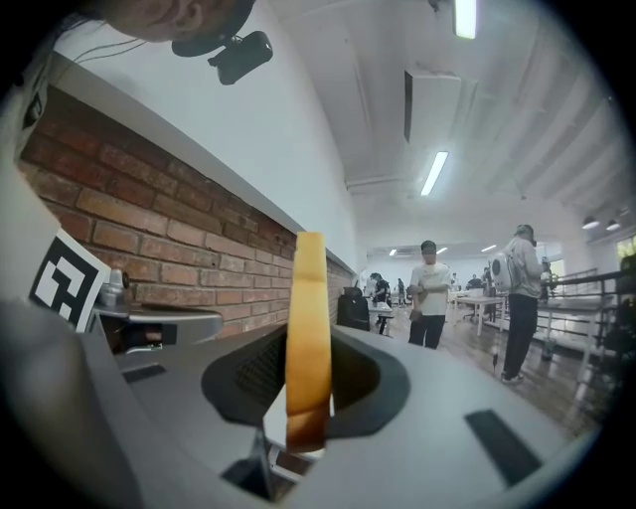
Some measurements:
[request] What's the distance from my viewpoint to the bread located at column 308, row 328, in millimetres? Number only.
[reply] 78
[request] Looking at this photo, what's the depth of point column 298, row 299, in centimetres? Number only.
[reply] 8.9
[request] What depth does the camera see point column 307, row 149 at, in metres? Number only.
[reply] 0.818
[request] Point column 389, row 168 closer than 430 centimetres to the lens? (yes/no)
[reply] yes
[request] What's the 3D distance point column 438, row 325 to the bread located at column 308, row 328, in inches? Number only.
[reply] 74.7
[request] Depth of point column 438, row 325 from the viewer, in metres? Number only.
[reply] 1.233
